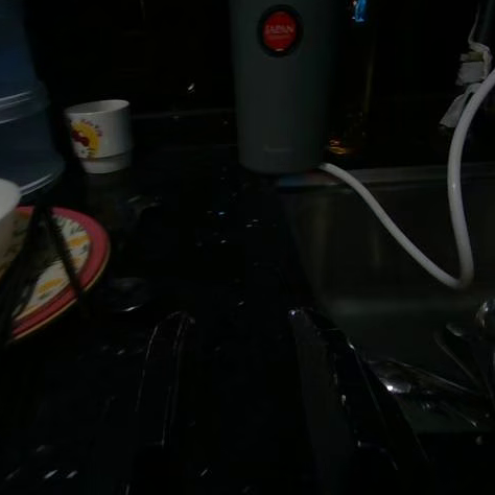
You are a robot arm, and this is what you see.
What width must the gripper clear to close on the white cup at 99,124? No need to be exact.
=> 3 in
Give the depth of the white cup at 99,124 relative to the camera. No need to be exact.
=> 21 in
